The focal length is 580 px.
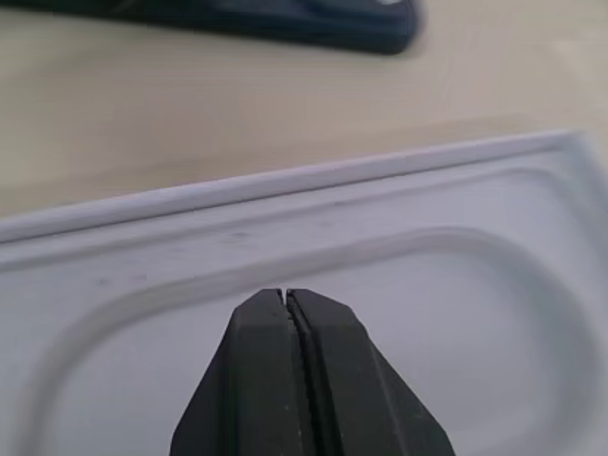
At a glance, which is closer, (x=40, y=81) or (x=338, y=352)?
(x=338, y=352)

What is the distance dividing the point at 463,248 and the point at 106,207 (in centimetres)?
9.0

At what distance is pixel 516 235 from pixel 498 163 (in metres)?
0.022

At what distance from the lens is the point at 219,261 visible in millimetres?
128

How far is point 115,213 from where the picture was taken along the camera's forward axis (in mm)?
131

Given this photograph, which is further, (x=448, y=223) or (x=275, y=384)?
(x=448, y=223)

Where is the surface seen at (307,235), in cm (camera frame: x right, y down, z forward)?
(0.1, 0.2, 13.9)

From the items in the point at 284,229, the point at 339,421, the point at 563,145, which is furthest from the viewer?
the point at 563,145

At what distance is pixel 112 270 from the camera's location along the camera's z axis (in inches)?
4.68

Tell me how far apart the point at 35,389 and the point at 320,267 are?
68 mm

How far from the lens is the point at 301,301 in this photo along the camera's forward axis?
87 mm

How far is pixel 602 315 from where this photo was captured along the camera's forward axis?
15.7 centimetres

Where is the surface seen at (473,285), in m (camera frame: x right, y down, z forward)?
(0.043, 0.015, 0.152)

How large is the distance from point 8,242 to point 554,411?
5.12 inches

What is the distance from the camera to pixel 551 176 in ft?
0.573

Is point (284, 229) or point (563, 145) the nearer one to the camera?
point (284, 229)

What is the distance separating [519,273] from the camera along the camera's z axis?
158mm

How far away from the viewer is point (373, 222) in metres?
0.148

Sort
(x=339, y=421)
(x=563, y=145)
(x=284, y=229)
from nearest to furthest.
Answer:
(x=339, y=421), (x=284, y=229), (x=563, y=145)

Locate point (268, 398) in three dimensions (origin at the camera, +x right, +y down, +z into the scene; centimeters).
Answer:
(-0.4, 1.9, 6.5)

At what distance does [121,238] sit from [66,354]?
0.092ft

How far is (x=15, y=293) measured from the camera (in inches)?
4.33
